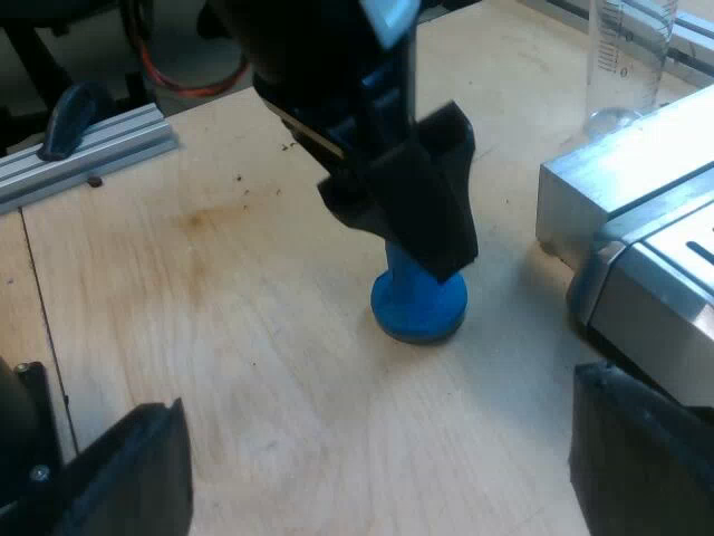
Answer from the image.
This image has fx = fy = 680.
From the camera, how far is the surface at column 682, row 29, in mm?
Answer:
480
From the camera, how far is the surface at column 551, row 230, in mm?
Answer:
371
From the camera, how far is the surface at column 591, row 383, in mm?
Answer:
103
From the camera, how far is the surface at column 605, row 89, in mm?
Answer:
420
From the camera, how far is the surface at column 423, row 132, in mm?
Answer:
237
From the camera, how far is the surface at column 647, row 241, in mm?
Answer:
296
